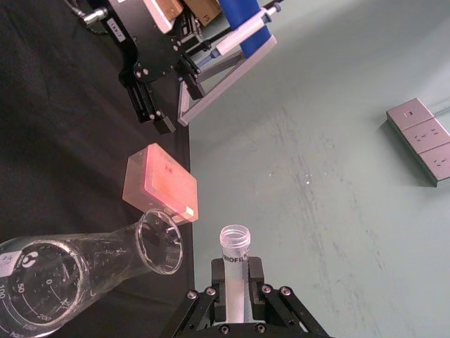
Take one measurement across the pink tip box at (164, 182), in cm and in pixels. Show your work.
Actual size ≈ 11.8 cm
Edges: (126, 168), (196, 195)
Apparent size = √((196 − 126)² + (195 − 168)²) = 75 px
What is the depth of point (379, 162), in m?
0.767
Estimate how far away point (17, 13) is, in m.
0.348
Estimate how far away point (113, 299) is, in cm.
31.4
